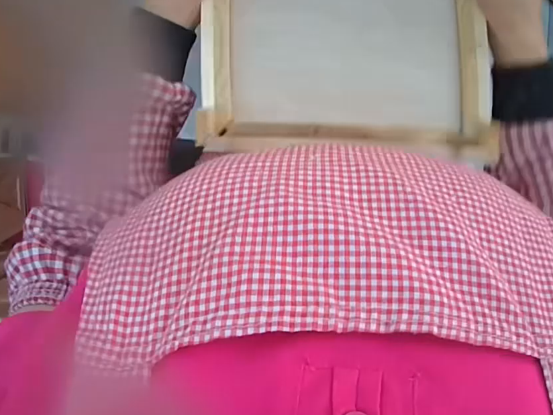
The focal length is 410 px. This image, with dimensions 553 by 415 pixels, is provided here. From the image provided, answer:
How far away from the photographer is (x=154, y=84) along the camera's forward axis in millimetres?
260

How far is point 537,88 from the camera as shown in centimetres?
23.8

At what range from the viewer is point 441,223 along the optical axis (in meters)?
0.166

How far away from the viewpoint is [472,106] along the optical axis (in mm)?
256

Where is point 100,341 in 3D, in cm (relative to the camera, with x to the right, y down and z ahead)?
(-7.2, 5.3, 14.8)

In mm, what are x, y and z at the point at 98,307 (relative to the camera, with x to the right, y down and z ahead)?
(-77, 42, 160)

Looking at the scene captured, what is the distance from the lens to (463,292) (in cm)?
15.1

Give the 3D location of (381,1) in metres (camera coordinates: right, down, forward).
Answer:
(0.073, -0.149, 0.261)

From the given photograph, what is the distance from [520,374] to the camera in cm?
13.1

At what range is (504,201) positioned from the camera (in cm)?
18.8

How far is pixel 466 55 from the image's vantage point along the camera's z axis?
9.97 inches

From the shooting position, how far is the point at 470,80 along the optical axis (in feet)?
0.833
